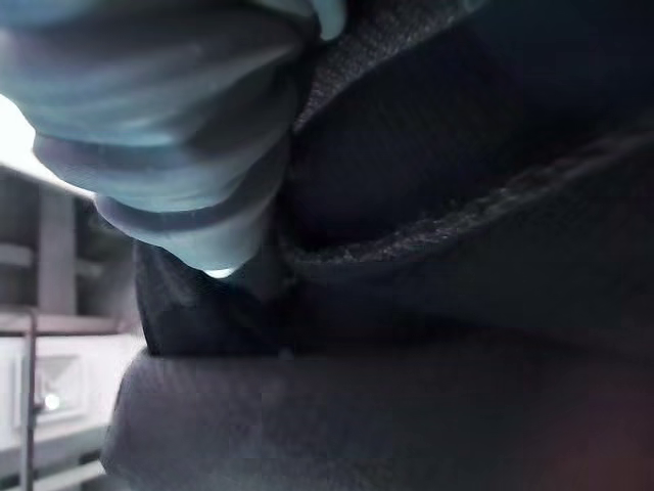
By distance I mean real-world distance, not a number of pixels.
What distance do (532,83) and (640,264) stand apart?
4.5 centimetres

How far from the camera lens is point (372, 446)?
7.1cm

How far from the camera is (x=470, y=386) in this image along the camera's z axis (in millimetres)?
74

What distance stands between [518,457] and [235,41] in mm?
90

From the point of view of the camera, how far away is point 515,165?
68 millimetres

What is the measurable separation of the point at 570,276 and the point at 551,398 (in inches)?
1.10

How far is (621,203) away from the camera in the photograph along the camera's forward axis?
66 millimetres

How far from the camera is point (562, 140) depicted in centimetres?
6.6

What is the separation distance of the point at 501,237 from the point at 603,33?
1.70 inches

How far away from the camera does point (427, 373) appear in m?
0.076

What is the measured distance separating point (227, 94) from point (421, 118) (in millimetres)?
42

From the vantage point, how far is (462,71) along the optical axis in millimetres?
64

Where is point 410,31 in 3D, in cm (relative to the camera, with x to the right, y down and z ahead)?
(1.7, -4.1, 5.7)

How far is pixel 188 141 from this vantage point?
46 mm

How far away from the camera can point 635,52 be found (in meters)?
0.061

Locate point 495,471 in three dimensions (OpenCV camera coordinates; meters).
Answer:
(0.038, 0.044, 0.066)

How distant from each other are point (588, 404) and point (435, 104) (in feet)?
0.242

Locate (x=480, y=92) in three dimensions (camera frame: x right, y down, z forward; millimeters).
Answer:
(34, -34, 65)
